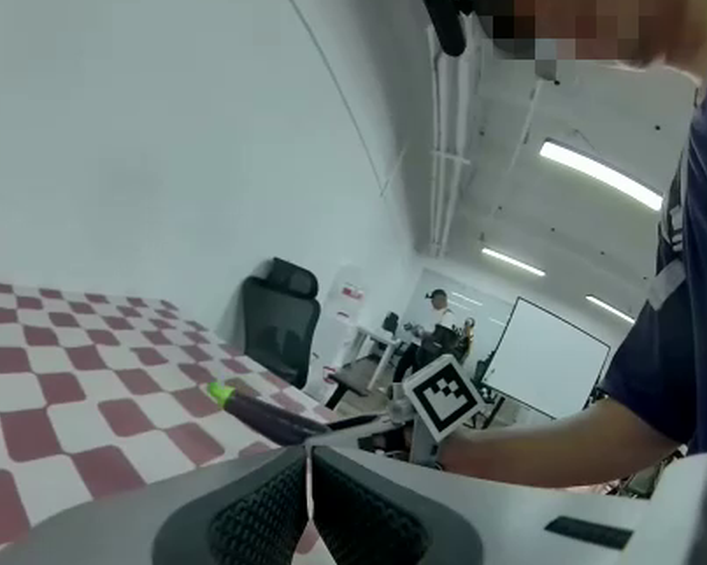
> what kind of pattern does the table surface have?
it has a checkered pattern in dark red and white.
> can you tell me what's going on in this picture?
a gripper's jaws are in front of a checkered tabletop with an eggplant on it, while a person stands close by on the right and an office-like room with a chair and whiteboard is behind.
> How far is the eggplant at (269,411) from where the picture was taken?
26.1 centimeters.
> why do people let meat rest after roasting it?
resting helps the meat hold on to its juices when it's cut.
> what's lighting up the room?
long bright ceiling lights
